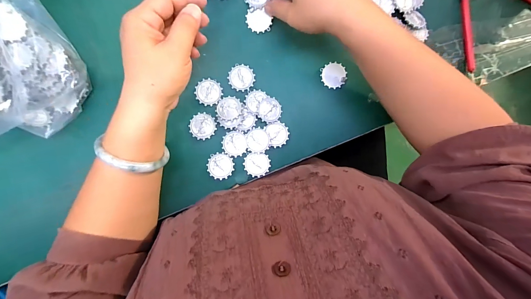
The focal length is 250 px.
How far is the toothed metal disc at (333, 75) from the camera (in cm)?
33.8
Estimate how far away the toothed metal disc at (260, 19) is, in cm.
32.5
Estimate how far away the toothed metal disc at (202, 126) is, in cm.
32.1
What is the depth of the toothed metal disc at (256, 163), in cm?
33.0
